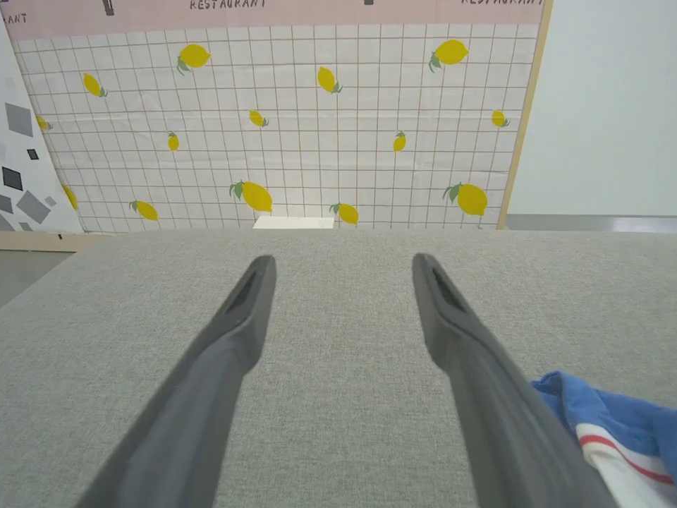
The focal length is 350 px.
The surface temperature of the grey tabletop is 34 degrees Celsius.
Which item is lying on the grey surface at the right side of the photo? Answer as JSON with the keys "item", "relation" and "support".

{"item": "blue and white cloth with a red stripe", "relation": "on", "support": "grey surface"}

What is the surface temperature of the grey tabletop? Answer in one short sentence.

The grey tabletop's surface temperature is 34 degrees Celsius.

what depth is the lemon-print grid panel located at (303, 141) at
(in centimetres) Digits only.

91.2

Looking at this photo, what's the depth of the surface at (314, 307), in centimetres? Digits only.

31.7

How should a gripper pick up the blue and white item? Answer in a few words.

Pinch a raised fold and lift.

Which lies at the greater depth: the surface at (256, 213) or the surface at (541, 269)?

surface at (256, 213)

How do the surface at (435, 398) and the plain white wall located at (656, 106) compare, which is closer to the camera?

surface at (435, 398)

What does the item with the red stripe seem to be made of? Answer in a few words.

Soft fabric.

